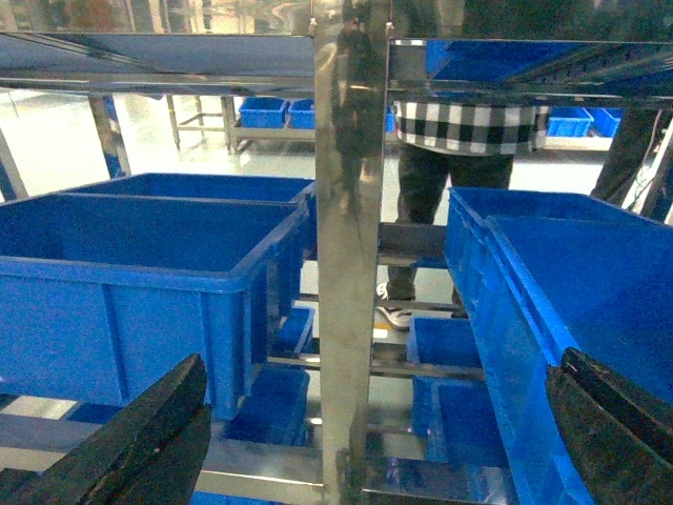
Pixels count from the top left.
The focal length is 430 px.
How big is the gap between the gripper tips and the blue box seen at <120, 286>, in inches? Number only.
14.8
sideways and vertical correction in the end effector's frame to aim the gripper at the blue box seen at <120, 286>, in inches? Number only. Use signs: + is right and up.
(-8.7, -6.0)
